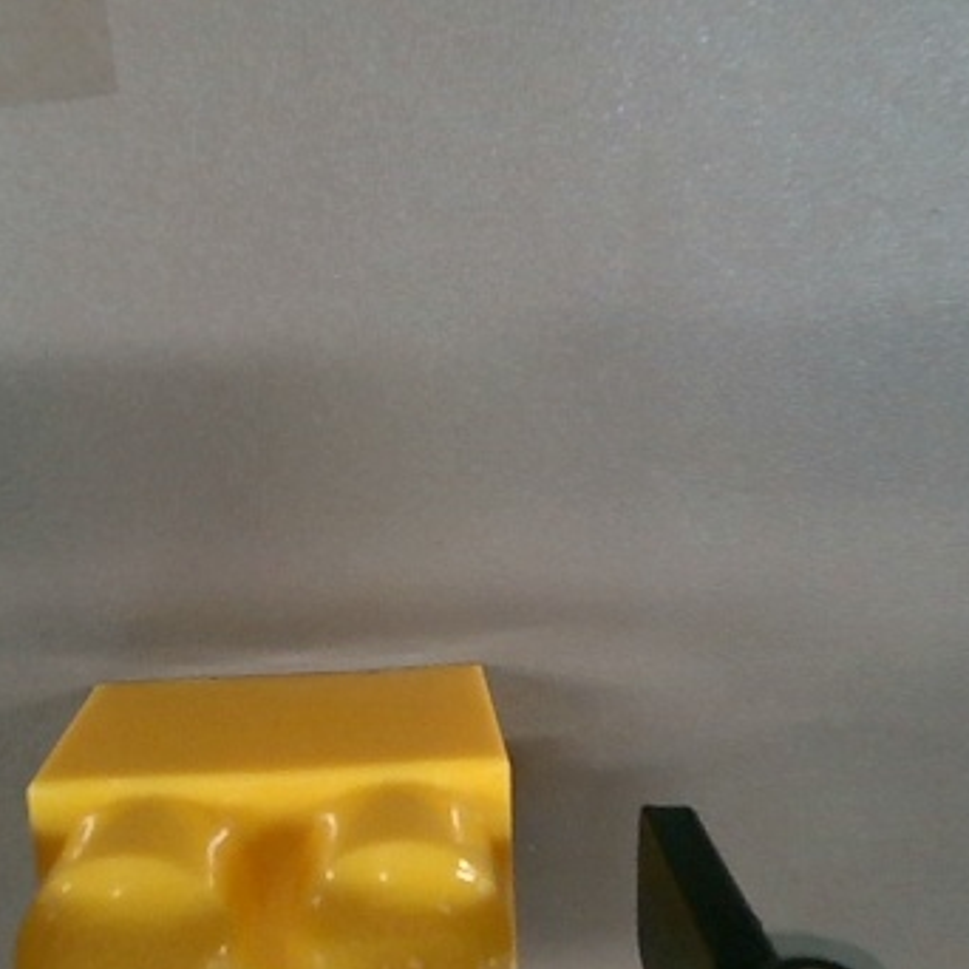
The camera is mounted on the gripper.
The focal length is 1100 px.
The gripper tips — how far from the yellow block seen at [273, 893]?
26 mm
